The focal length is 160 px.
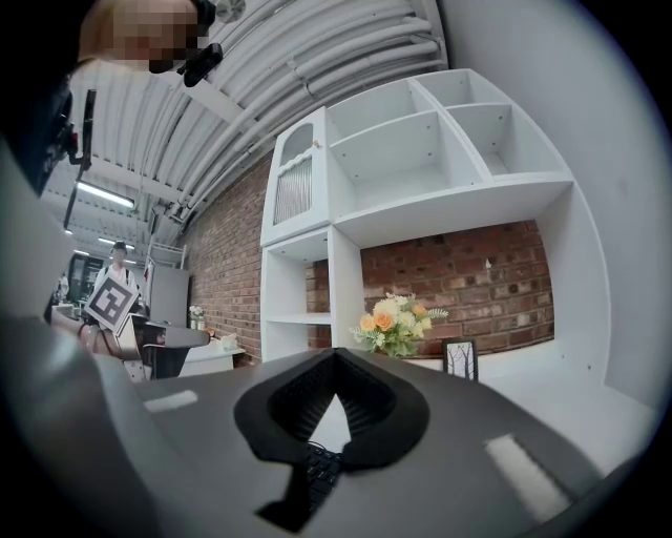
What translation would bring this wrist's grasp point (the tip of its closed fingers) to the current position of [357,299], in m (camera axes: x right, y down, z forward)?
(0.074, 0.036, 0.398)

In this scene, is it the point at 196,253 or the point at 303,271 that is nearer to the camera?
the point at 303,271

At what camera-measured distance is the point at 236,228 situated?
130.8 centimetres

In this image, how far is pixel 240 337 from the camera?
1.033 m

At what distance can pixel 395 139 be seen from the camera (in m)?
0.440

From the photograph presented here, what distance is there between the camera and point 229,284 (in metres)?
1.221

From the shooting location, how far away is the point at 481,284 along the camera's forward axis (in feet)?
1.511

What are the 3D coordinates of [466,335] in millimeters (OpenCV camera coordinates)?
(468, 228, 457)

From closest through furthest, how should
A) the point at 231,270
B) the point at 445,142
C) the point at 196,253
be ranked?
the point at 445,142
the point at 231,270
the point at 196,253

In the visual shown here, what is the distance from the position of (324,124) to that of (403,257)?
24.87 inches

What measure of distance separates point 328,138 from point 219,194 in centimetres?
216.4

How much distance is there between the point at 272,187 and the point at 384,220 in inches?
18.58

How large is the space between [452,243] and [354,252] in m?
0.386

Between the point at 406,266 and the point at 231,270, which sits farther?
the point at 231,270

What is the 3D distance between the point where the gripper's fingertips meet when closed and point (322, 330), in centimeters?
66.2

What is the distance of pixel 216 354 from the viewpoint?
77.5cm

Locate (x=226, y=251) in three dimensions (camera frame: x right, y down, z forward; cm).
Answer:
(-106.2, -19.9, 134.5)

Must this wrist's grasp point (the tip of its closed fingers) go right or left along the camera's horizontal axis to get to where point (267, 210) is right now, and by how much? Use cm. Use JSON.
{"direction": "left", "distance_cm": 25.9}

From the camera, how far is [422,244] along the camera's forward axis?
58.4cm

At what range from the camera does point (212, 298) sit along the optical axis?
137.4 cm

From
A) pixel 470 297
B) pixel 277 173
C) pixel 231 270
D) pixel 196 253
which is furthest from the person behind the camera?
pixel 196 253

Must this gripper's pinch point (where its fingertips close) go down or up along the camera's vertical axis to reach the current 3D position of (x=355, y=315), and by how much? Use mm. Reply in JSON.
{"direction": "down", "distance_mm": 79}

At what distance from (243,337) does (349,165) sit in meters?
1.252

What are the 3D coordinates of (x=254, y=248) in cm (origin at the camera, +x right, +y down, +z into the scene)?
(-61.0, -17.7, 109.8)

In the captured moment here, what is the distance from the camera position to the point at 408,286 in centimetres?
58.7

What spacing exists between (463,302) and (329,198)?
0.580m

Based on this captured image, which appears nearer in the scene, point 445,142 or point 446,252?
point 445,142
